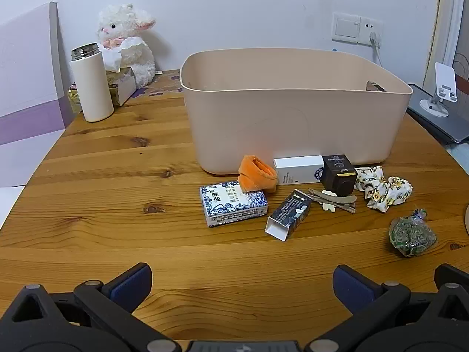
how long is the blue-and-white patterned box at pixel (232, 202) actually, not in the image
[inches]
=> Roughly 2.6 in
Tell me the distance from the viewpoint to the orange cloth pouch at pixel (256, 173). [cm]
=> Roughly 27.8 cm
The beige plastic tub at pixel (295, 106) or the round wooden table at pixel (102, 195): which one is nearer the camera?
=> The beige plastic tub
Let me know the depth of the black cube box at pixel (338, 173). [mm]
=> Roughly 303 mm
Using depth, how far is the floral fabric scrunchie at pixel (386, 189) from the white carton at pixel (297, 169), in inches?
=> Roughly 4.4 in
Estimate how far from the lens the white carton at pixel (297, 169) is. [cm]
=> Roughly 32.0 cm
